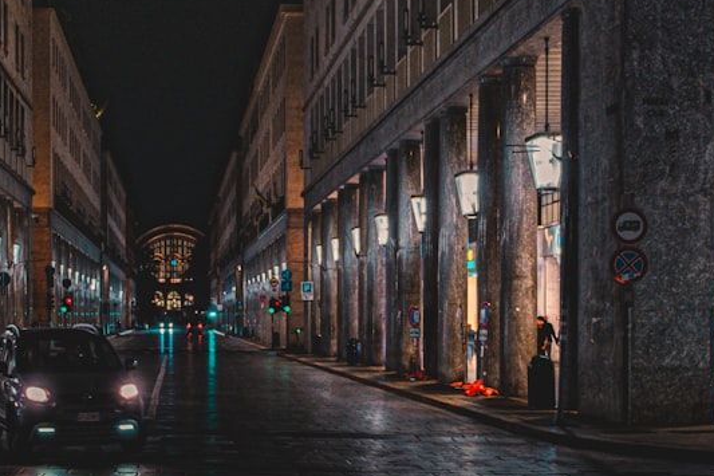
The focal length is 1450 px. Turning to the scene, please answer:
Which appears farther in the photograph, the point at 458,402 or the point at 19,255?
the point at 19,255

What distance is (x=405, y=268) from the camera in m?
40.6

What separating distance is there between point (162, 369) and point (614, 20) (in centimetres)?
2728

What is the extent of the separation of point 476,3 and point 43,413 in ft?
56.3

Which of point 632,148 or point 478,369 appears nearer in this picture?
point 632,148

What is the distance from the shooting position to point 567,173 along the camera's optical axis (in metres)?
23.7

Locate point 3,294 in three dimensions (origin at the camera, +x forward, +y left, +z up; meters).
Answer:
(63.19, 15.25, -2.41)

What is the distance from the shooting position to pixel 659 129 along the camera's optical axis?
2087 cm

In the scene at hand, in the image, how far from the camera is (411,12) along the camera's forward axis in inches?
1553

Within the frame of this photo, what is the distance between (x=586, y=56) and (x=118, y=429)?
10.0 metres

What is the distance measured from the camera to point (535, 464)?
17187mm

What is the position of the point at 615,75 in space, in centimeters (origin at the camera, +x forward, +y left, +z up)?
(2135, -382, 239)

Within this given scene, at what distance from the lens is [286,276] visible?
2694 inches

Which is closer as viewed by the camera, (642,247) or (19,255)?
(642,247)

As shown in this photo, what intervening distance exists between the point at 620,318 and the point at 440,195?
14.8 meters

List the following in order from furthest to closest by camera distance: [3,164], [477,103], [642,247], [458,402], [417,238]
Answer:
[3,164] → [417,238] → [477,103] → [458,402] → [642,247]

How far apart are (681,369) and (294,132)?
182 feet

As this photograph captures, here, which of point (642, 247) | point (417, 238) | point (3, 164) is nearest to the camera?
point (642, 247)

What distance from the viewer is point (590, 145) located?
22941 mm

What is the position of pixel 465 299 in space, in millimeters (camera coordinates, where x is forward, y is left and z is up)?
(34472, -2569, -1454)

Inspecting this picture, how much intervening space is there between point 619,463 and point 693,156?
554 cm

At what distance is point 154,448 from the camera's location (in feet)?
62.8

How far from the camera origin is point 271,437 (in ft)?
68.1
